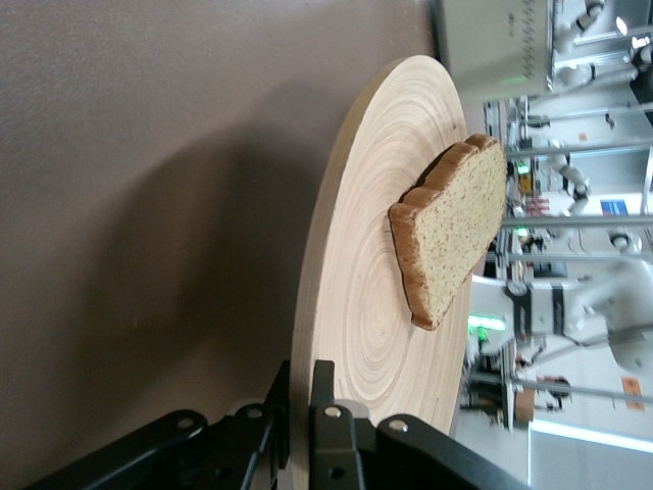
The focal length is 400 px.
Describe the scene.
A black gripper is at the edge of a round wooden board with a slice of bread on it, above a plain brownish surface. The view is turned sideways, and behind it is a bright workspace with white robot arms, metal frames and green lights.

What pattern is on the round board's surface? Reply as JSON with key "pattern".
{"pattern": "concentric wood grain rings"}

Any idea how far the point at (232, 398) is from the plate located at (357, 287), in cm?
9.5 centimeters.

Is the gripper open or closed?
The gripper is partly closed, with its jaws on either side of the board's rim.

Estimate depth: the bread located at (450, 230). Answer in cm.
28.2 centimeters.

